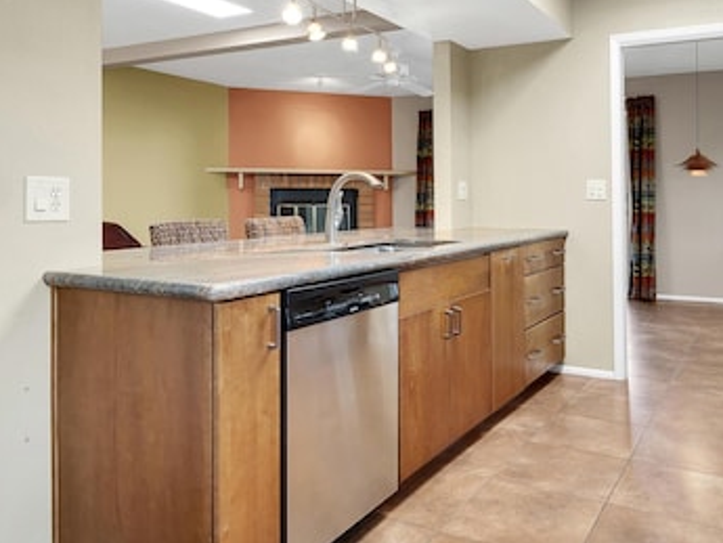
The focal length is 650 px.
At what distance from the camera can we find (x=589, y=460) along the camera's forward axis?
8.65 ft

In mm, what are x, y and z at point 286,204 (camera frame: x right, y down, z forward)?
(-864, -814, 7865)

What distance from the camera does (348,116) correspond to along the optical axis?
7728 mm

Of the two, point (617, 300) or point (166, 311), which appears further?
point (617, 300)

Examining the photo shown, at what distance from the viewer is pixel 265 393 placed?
1.72 meters

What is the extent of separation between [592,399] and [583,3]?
7.50 ft

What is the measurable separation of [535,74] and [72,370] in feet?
10.2

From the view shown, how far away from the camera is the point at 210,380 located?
1.59 m

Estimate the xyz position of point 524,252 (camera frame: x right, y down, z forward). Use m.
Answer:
(0.86, -0.10, 3.36)

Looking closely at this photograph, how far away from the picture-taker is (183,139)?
711 centimetres

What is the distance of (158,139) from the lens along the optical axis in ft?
22.7

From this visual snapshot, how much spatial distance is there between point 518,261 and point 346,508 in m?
1.67

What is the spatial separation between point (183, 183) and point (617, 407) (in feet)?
17.4

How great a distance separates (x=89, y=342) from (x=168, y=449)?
370 millimetres

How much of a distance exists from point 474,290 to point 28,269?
5.61ft

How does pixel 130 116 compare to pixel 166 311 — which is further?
pixel 130 116

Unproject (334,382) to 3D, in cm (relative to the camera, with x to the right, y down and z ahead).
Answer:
(-7, 32, 197)

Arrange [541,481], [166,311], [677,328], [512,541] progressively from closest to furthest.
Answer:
[166,311]
[512,541]
[541,481]
[677,328]

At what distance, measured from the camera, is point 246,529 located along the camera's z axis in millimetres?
1707

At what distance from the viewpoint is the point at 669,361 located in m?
4.12

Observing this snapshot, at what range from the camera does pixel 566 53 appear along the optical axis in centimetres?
376

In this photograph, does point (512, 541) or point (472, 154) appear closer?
point (512, 541)

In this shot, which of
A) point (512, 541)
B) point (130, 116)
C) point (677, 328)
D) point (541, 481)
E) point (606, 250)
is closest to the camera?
point (512, 541)
